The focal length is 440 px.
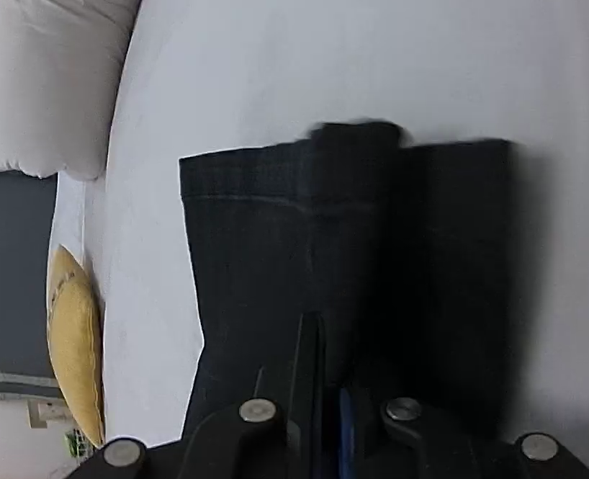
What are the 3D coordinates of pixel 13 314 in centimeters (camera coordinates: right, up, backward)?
(-126.3, -35.4, -168.8)

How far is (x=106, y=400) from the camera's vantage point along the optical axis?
0.949m

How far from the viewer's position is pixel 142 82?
0.657 m

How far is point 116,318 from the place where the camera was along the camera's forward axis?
767 millimetres

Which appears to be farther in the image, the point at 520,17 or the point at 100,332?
the point at 100,332

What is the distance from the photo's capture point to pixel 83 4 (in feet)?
2.603

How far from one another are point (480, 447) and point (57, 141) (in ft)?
3.243

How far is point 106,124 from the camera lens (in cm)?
90.2

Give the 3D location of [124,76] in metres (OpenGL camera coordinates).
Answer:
(-0.364, 0.338, -0.848)

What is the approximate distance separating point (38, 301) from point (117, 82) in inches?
51.16

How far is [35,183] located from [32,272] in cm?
39.3

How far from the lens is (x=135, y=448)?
0.234ft

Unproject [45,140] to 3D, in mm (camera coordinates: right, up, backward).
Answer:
(-546, 204, -840)

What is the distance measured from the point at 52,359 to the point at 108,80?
750 millimetres

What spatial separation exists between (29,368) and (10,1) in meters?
1.596

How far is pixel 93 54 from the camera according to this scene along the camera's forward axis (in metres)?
0.834

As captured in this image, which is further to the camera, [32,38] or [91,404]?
[91,404]

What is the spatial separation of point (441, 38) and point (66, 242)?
5.540ft

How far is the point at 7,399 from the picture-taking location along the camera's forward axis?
172.3cm

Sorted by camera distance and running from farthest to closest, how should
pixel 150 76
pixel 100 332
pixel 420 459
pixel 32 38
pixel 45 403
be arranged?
1. pixel 45 403
2. pixel 100 332
3. pixel 32 38
4. pixel 150 76
5. pixel 420 459

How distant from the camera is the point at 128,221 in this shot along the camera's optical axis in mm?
659

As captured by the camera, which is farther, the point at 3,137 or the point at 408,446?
the point at 3,137

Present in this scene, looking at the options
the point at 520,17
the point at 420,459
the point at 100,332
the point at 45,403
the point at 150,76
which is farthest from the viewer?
the point at 45,403
